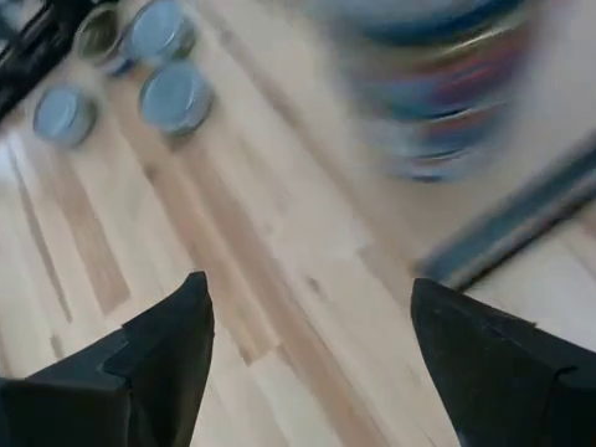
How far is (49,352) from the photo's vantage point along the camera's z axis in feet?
1.597

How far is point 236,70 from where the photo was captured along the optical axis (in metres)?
0.485

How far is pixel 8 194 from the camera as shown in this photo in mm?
584

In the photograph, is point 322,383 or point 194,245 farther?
point 194,245

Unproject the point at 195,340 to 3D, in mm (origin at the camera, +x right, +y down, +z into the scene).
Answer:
(-22, 26, 86)

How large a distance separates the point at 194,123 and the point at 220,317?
233 millimetres

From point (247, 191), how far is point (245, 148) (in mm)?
53

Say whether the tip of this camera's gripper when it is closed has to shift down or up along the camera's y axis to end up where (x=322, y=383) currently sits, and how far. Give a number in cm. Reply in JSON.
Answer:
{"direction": "down", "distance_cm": 12.6}

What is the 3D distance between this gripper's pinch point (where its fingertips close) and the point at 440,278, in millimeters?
274

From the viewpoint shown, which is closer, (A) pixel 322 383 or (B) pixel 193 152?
(A) pixel 322 383

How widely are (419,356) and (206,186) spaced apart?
285 millimetres

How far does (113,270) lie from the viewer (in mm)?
481

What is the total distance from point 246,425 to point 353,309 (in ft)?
0.500

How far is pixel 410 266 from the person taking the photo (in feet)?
1.198

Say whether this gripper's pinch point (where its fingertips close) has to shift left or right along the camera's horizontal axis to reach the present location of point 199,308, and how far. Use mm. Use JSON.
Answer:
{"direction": "left", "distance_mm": 27}

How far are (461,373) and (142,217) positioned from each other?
46.0 centimetres

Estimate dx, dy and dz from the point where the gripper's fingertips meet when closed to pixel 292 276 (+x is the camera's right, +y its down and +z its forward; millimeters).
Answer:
(-11, 33, 291)

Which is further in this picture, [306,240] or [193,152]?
[193,152]

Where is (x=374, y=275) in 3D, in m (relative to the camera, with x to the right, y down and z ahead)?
(0.070, 0.048, 0.374)

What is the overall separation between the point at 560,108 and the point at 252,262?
0.313 metres

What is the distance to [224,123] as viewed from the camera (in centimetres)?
47.3

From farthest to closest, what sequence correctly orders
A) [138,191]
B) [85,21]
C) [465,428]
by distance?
[85,21] → [138,191] → [465,428]

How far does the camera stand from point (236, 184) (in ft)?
1.469

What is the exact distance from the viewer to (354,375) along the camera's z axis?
14.15 inches

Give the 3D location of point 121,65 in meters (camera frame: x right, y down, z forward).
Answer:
(-0.242, -0.216, 0.537)

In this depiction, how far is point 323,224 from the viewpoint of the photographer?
0.403m

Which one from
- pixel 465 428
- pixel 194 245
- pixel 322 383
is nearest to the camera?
pixel 465 428
